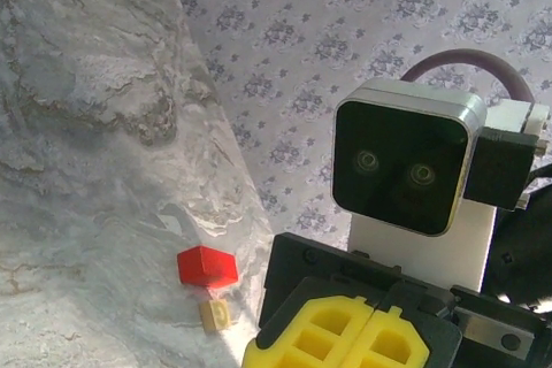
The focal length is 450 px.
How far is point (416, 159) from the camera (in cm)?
13.7
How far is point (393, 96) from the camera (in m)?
0.14
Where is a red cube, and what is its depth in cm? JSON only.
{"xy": [206, 267], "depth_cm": 43.3}
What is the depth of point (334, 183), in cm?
15.7
